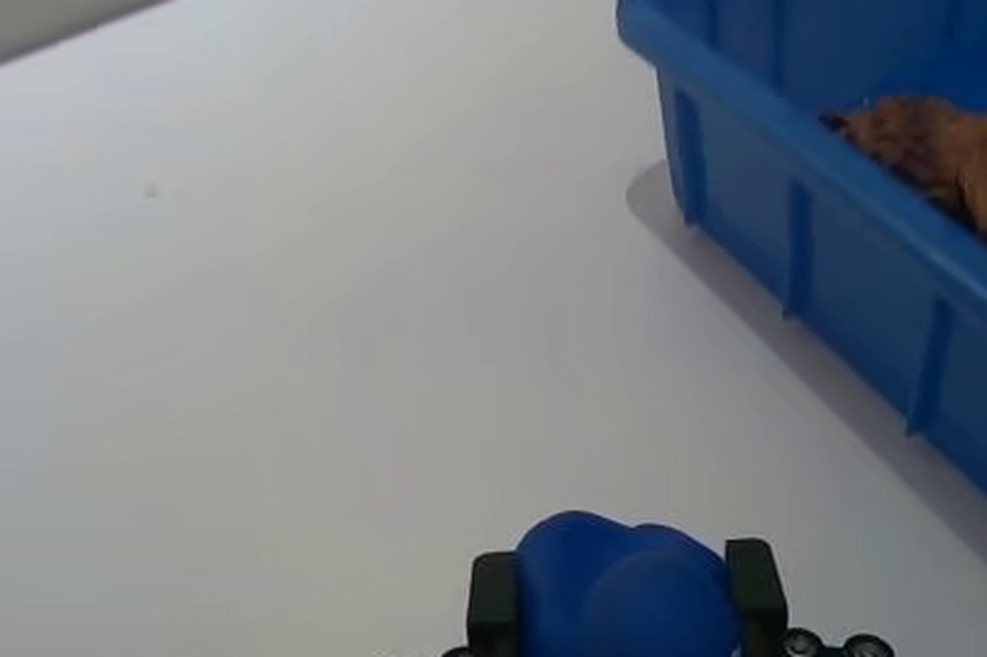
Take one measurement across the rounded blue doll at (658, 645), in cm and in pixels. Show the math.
True size ≈ 3.5 cm
Edges: (522, 650), (744, 642)
Size in the image = √((744 - 522)² + (650 - 642)²) = 222 px
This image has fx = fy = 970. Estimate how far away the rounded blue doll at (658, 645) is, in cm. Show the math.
Distance from the camera = focal length · true size / size in the image = 970 · 3.5 / 222 = 15.3 cm
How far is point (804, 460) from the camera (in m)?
0.220
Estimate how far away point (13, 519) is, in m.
0.233
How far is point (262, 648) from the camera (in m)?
0.201
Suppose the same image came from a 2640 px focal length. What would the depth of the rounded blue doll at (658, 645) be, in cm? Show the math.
Distance from the camera = focal length · true size / size in the image = 2640 · 3.5 / 222 = 41.6 cm
